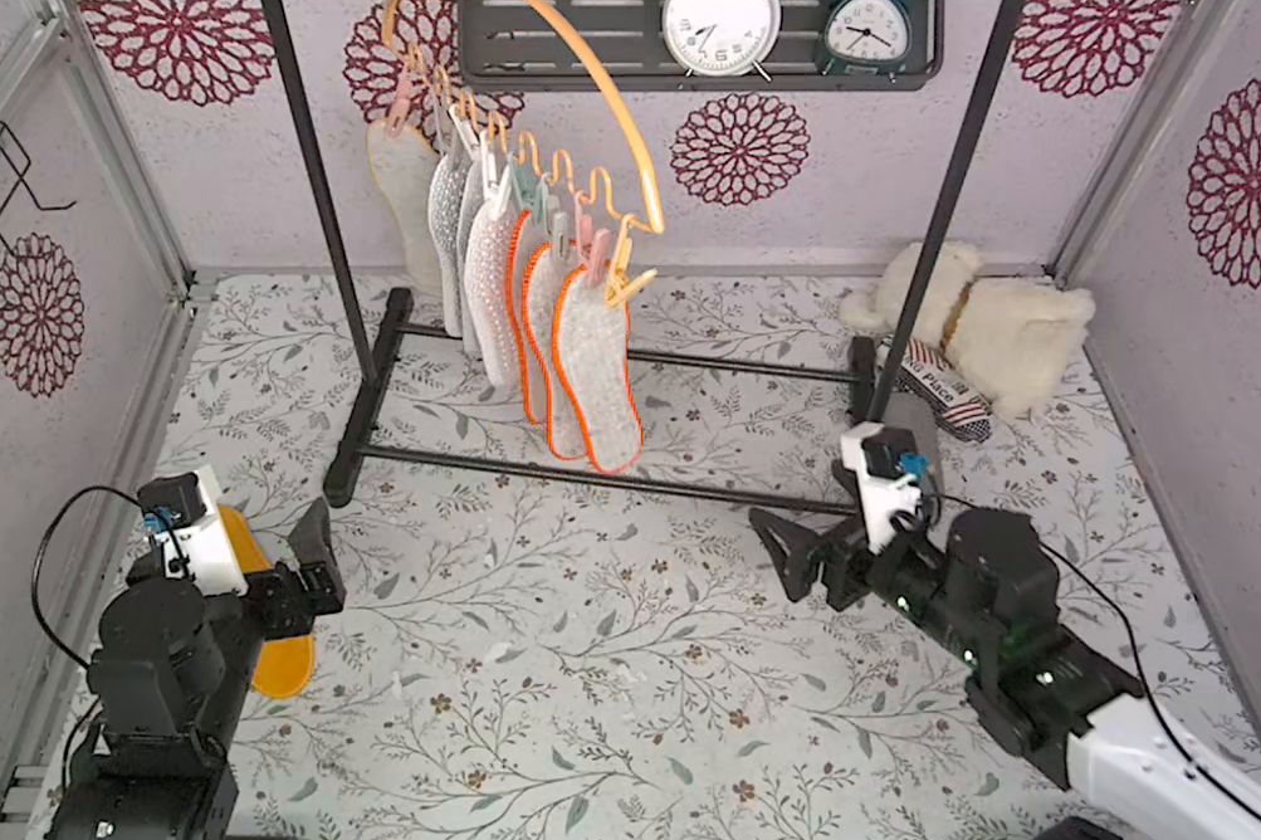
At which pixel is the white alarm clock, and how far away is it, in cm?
(718, 16), 88.7 cm
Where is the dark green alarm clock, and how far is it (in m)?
(868, 27), 0.917 m
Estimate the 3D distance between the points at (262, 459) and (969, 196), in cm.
77.6
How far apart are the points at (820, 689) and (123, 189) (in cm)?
97.0
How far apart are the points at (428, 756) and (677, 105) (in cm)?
74.8
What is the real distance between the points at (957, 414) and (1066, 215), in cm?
35.7
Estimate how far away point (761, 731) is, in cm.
86.6
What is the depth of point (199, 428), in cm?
108.3
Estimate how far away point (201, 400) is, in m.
1.108
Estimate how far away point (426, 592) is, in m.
0.955
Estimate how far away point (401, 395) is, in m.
1.111
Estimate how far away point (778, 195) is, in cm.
120.2
